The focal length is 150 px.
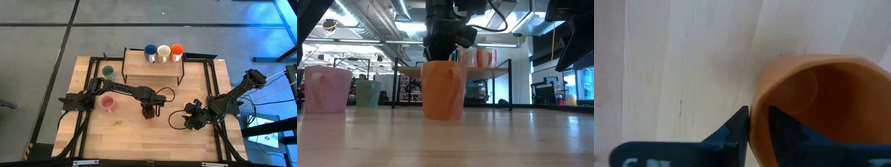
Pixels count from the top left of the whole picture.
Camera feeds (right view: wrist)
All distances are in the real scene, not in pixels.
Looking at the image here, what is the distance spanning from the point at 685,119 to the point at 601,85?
0.110m

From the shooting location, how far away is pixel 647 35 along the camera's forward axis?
6.47 inches

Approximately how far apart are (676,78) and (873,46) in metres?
0.221

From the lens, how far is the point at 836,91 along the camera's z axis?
0.476 ft

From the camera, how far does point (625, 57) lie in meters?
0.172

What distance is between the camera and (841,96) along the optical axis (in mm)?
141

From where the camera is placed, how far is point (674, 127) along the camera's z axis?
19.6 cm

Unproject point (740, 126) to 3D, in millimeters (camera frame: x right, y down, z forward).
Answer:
(-2, 20, 71)

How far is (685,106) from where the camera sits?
0.613 ft

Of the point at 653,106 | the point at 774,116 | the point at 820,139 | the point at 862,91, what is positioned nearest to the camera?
the point at 820,139

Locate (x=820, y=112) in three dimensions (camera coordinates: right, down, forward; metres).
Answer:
(0.082, 0.030, 0.160)

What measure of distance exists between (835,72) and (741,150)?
119 mm

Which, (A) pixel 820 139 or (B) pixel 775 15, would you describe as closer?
(A) pixel 820 139

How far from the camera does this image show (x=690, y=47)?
16.6 centimetres

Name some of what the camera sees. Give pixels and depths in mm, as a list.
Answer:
- orange-brown mug [817,111]: 163 mm

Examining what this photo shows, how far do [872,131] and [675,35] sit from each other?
0.202 metres

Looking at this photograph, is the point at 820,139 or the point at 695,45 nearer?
the point at 820,139

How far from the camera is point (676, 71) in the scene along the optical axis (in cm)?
17.5
